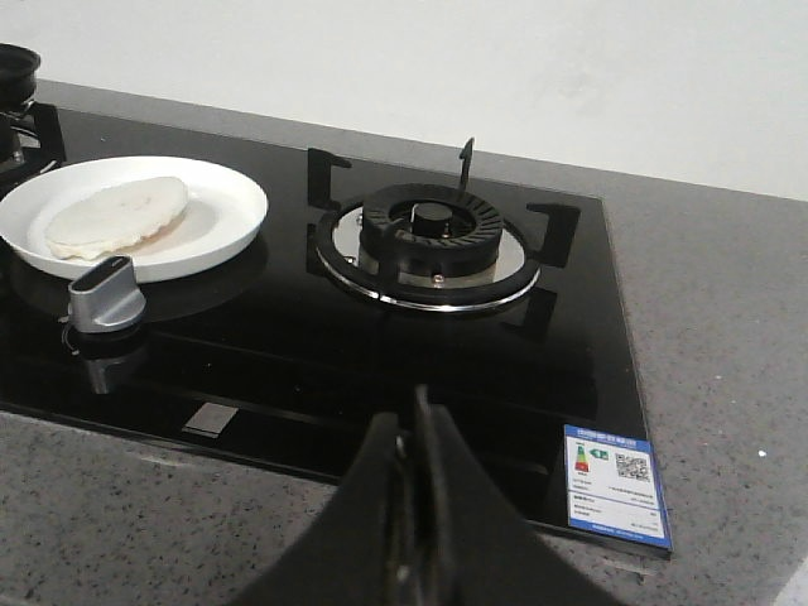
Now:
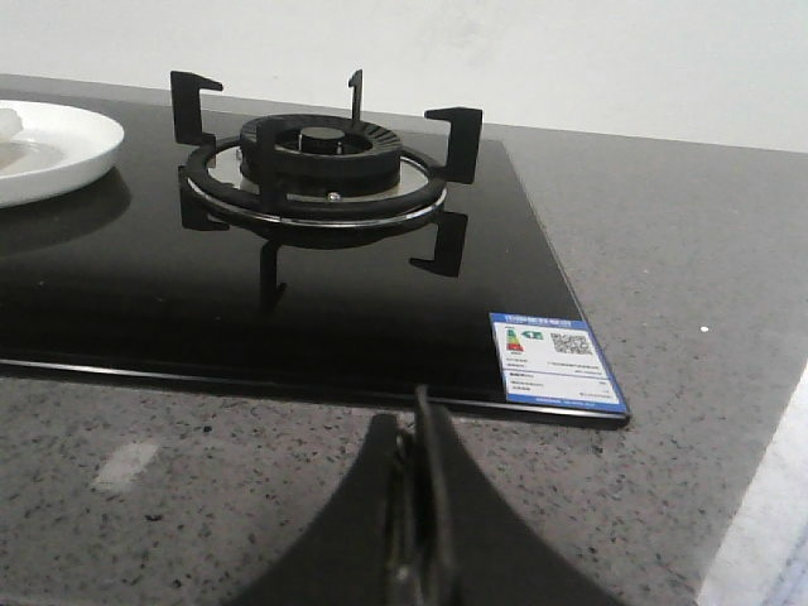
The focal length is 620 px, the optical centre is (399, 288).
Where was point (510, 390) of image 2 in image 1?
[572, 515]
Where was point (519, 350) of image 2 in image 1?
[585, 470]
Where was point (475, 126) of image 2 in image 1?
[571, 222]
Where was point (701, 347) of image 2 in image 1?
[753, 475]
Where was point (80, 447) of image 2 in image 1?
[242, 526]
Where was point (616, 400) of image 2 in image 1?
[662, 535]
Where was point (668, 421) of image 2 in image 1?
[706, 554]
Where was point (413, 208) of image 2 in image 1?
[507, 294]
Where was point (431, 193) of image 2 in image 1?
[524, 278]
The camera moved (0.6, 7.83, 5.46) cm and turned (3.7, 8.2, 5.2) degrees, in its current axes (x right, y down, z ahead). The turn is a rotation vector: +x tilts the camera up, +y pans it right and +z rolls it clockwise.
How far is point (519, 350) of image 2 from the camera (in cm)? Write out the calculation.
Match in image 1: (585, 470)
Lens distortion: small
With the camera's turn undone = (585, 470) rotated by (-3.7, -8.2, -5.2) degrees = (512, 494)
Disparity in y = 494 − 350 = 144 px
Pixels from centre = 494 − 288 = 206 px
Depth = (focal length × move down − pixels from centre × move ahead) / disparity = (620 × 7.83 − 206 × 5.46) / 144 = (4854.6 − 1124.76) / 144 = 3729.84 / 144 = 25.9 cm
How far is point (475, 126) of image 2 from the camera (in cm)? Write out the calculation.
Match in image 1: (571, 222)
Lens distortion: small
With the camera's turn undone = (571, 222) rotated by (-3.7, -8.2, -5.2) degrees = (473, 253)
Disparity in y = 253 − 126 = 127 px
Pixels from centre = 253 − 288 = -35 px
Depth = (focal length × move down − pixels from centre × move ahead) / disparity = (620 × 7.83 − (-35) × 5.46) / 127 = (4854.6 − (-191.1)) / 127 = 5045.7 / 127 = 39.7 cm
